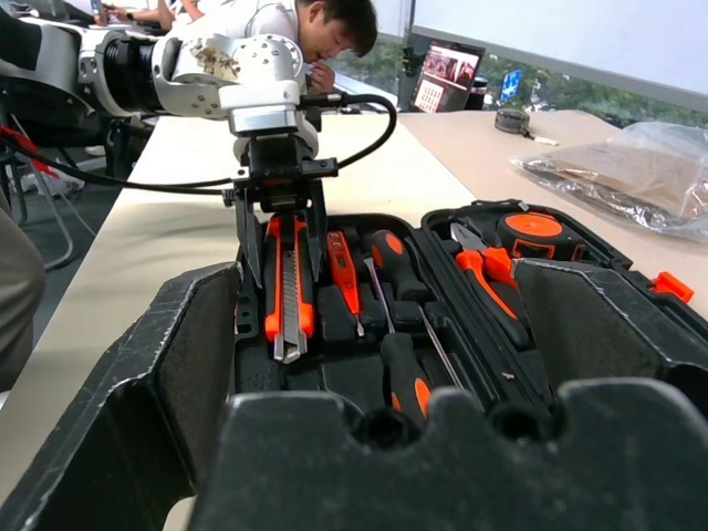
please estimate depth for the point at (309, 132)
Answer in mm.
roughly 303 mm
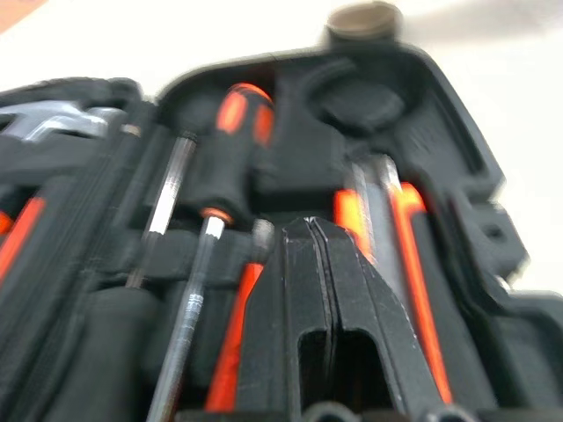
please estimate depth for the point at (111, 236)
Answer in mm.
roughly 123 mm
